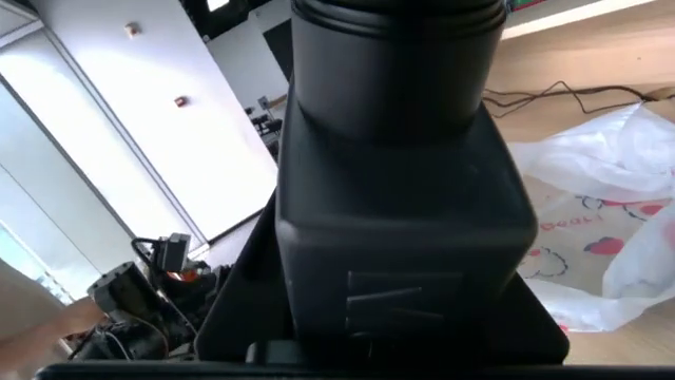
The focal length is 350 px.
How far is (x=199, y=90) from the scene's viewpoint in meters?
3.89

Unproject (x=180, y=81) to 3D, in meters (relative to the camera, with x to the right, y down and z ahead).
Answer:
(-1.718, -1.188, 3.801)

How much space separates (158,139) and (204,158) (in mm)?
512

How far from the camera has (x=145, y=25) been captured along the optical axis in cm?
359.9

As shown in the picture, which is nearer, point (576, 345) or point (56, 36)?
point (576, 345)

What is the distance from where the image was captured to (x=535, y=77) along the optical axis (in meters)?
0.74

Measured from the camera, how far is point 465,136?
0.198 feet

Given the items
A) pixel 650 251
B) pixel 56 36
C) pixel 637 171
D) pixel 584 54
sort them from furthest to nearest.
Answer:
pixel 56 36 → pixel 584 54 → pixel 637 171 → pixel 650 251

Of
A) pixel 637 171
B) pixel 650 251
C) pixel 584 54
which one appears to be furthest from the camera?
pixel 584 54

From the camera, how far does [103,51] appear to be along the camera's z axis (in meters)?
3.50

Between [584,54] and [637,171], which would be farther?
[584,54]

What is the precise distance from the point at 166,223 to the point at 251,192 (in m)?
1.02

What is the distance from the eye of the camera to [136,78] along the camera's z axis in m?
3.64

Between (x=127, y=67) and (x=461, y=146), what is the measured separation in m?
4.36

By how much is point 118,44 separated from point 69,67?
0.51 meters

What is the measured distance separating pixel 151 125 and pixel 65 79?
2.779 feet

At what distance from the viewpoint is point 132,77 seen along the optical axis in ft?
11.88

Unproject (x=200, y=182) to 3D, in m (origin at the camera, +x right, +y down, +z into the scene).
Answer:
(-1.576, -0.078, 4.017)

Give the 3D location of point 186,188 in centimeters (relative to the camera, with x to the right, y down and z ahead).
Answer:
(-172.7, -0.4, 396.5)

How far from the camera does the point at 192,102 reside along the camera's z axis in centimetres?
387.5

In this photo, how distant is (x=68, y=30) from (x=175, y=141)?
4.666 ft

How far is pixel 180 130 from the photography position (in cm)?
386.6

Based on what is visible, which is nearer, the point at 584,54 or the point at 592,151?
the point at 592,151
